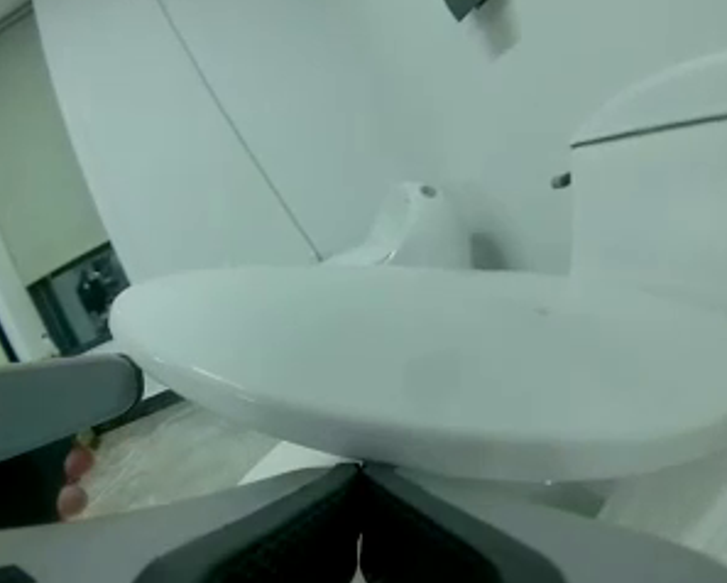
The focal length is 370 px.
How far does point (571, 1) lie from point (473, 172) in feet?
2.333

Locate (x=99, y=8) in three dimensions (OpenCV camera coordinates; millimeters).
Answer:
(-1425, -1495, 1403)

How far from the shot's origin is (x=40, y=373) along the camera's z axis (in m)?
0.099

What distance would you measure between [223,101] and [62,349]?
1.676 m

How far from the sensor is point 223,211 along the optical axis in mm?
1750

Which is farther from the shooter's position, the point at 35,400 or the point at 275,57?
the point at 275,57

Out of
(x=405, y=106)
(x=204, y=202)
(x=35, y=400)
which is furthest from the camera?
(x=204, y=202)

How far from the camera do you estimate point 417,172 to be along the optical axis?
1717mm

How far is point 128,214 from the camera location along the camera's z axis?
5.431 feet

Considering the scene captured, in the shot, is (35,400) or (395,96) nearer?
(35,400)

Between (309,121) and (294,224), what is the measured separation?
531 millimetres

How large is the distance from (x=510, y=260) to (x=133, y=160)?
1.808 metres

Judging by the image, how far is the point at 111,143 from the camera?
1.570 meters

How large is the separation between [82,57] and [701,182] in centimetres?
242.4

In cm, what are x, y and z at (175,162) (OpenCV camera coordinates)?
(-94.2, -63.4, 165.7)

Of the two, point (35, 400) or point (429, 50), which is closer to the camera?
point (35, 400)

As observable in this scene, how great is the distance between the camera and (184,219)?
5.638 feet

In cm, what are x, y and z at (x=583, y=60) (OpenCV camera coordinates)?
(46.2, -48.0, 61.9)

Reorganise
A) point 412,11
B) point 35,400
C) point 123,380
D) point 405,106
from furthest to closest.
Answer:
point 405,106 > point 412,11 > point 123,380 > point 35,400

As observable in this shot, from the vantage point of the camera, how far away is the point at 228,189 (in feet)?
5.690

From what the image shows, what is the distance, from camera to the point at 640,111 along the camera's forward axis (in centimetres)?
31.1

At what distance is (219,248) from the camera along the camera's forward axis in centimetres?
178.1

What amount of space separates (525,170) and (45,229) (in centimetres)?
234.7
